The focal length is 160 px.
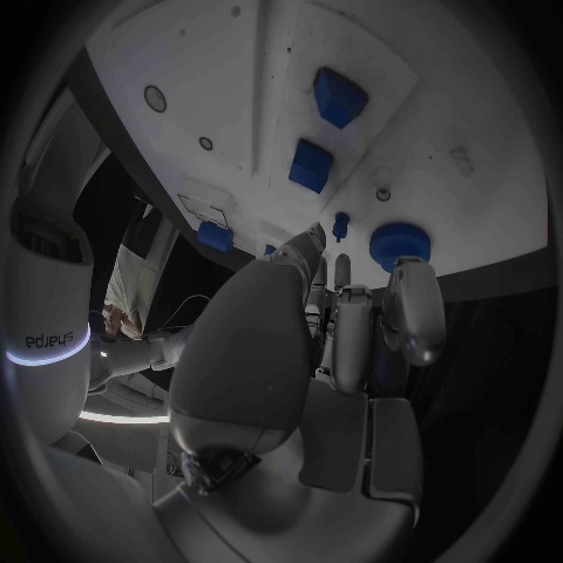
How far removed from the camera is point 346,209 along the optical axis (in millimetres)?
120

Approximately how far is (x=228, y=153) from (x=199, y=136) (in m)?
0.025

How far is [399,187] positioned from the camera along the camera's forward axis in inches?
3.12

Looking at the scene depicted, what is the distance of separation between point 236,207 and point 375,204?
155 millimetres

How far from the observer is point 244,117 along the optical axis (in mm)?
73

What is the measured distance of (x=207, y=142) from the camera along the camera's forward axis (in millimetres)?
94

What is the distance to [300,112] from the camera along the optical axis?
61 mm

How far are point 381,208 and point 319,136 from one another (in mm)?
66

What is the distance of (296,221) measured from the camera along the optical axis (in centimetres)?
16.4

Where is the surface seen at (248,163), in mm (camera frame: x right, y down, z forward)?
(-27, -73, 107)

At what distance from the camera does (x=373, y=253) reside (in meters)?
0.137

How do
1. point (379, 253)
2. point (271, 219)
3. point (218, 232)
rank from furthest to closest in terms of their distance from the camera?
1. point (218, 232)
2. point (271, 219)
3. point (379, 253)

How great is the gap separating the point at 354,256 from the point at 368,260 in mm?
18

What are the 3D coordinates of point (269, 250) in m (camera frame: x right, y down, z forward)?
(-0.019, -0.037, 0.228)

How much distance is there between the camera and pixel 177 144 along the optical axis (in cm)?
9.9

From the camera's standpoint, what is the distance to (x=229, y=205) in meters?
0.170

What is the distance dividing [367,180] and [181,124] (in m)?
0.137

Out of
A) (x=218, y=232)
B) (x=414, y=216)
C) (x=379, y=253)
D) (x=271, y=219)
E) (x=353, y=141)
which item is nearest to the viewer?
(x=353, y=141)

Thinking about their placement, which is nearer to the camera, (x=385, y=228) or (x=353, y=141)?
(x=353, y=141)

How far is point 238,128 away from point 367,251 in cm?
15.4

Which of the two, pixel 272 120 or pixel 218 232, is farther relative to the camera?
pixel 218 232

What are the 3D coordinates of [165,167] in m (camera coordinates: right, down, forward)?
(-0.141, -0.112, 0.141)

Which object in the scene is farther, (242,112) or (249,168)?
(249,168)
